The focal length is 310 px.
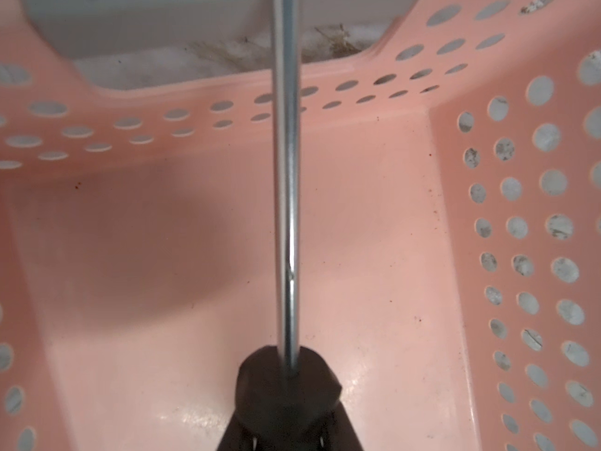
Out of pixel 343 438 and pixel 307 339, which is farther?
pixel 307 339

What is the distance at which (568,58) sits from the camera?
9.9 centimetres

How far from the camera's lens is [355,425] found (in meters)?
0.149

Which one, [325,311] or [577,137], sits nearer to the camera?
[577,137]

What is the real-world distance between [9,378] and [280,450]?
0.100 m

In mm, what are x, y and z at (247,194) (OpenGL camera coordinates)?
(-23, 12, -135)

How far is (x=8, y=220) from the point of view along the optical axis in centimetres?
11.2

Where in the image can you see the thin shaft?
(287, 192)

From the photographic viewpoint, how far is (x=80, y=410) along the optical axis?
11.9 centimetres

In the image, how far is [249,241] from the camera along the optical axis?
0.136 meters

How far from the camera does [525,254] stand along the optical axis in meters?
0.124

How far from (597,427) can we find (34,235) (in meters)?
0.217

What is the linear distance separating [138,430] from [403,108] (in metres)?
0.175

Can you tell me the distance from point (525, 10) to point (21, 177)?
17.0cm

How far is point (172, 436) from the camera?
129 mm

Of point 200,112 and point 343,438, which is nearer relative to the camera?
point 343,438

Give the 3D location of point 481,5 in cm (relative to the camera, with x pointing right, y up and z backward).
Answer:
(4.5, 5.1, -8.2)

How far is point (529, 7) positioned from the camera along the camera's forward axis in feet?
0.293
